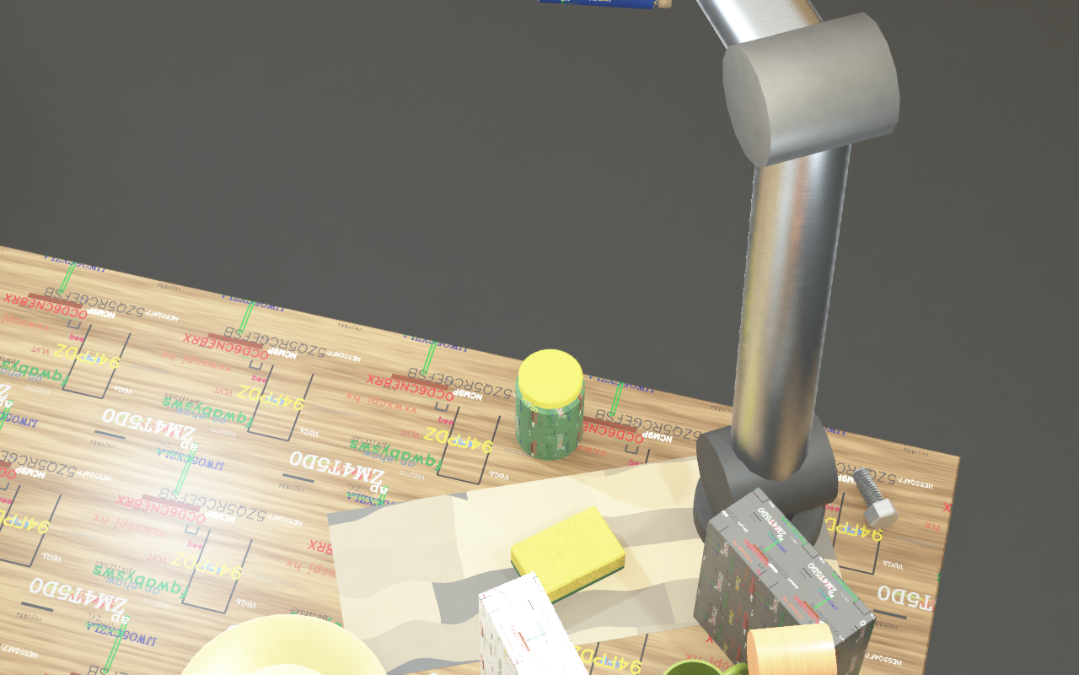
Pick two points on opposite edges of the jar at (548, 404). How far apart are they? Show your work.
True size ≈ 7.2 cm
Opposite edges: (516, 403), (583, 406)
Apparent size = √((583 − 516)² + (406 − 403)²) = 67 px
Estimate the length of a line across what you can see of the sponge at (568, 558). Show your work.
True size ≈ 7.5 cm
Opposite edges: (552, 525), (583, 588)
Apparent size = √((583 − 552)² + (588 − 525)²) = 70 px
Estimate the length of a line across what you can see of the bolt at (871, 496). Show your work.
True size ≈ 7.1 cm
Opposite edges: (857, 470), (887, 526)
Apparent size = √((887 − 857)² + (526 − 470)²) = 64 px
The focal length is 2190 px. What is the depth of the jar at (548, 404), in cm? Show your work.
Depth = focal length × true size / apparent size = 2190 × 7.2 / 67 = 235.3 cm
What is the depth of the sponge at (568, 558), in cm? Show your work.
Depth = focal length × true size / apparent size = 2190 × 7.5 / 70 = 234.6 cm
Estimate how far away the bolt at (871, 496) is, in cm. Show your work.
Depth = focal length × true size / apparent size = 2190 × 7.1 / 64 = 243.0 cm
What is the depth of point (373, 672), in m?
2.259
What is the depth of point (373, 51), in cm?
368.3
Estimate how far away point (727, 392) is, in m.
3.317
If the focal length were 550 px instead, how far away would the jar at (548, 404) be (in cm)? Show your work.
Depth = focal length × true size / apparent size = 550 × 7.2 / 67 = 59.1 cm
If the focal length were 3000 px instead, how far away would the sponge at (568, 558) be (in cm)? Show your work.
Depth = focal length × true size / apparent size = 3000 × 7.5 / 70 = 321.4 cm
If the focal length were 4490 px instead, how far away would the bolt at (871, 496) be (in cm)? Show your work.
Depth = focal length × true size / apparent size = 4490 × 7.1 / 64 = 498.1 cm
